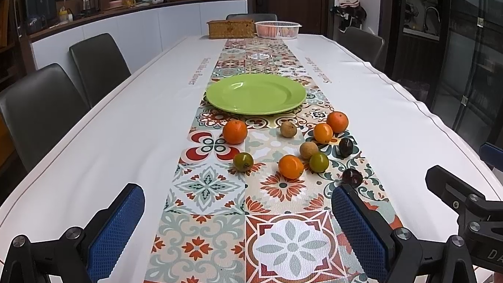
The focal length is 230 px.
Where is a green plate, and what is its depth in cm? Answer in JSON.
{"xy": [256, 93], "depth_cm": 52.7}
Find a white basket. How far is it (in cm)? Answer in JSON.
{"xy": [278, 29], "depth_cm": 115.3}
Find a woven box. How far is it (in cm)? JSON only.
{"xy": [230, 29], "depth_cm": 119.1}
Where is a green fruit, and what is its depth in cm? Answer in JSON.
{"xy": [319, 162], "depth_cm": 29.2}
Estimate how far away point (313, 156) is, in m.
0.302
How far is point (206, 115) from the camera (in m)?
0.456
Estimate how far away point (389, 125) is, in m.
0.396
